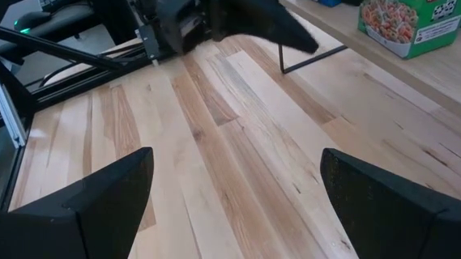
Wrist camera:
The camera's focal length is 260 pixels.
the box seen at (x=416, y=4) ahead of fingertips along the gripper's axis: 11 cm
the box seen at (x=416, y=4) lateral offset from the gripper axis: right 14 cm
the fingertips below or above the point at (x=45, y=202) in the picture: above
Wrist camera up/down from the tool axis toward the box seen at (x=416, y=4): up
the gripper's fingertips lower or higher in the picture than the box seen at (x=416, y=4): lower
